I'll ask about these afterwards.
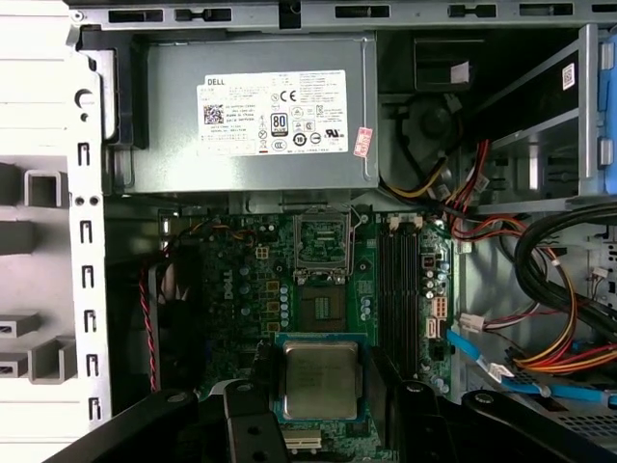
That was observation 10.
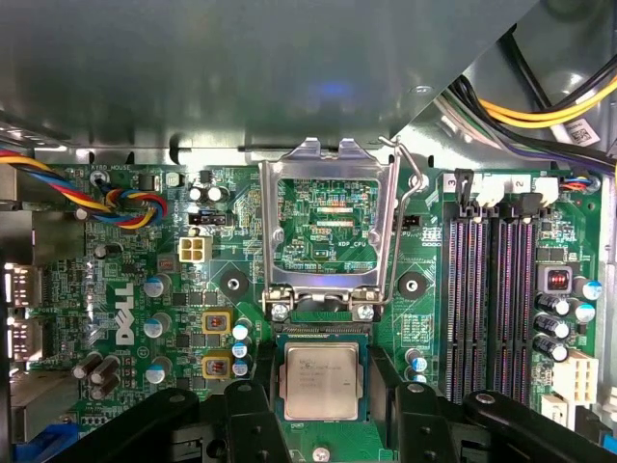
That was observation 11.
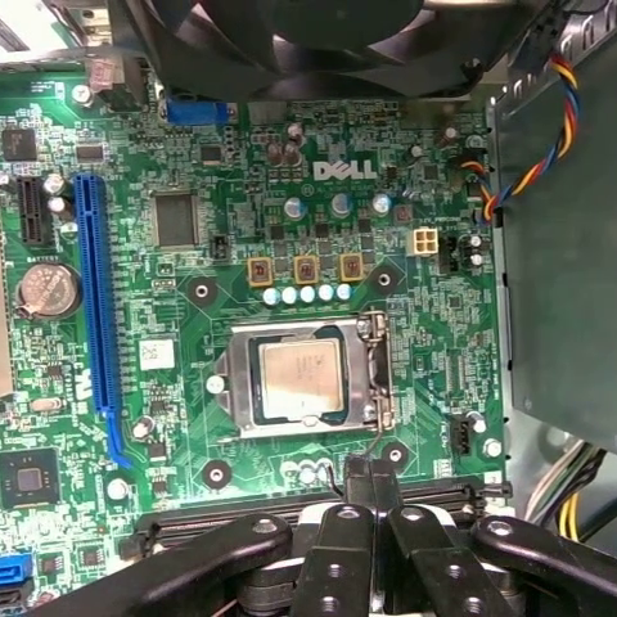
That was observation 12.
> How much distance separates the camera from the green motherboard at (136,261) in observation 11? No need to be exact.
16 centimeters
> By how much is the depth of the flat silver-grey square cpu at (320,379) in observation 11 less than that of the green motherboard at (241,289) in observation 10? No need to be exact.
18 centimeters
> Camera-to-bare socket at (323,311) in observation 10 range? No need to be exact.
34 centimeters
